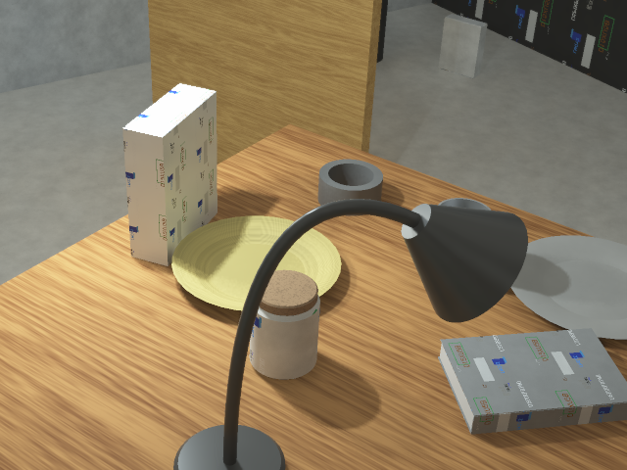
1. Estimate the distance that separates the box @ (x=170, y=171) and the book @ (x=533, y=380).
0.57 m
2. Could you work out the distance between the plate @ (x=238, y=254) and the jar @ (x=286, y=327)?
0.31 m
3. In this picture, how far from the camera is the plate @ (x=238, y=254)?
1.47 m
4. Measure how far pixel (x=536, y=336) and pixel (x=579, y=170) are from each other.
2.26 m
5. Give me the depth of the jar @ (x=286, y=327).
1.19 m
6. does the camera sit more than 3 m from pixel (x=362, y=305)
no
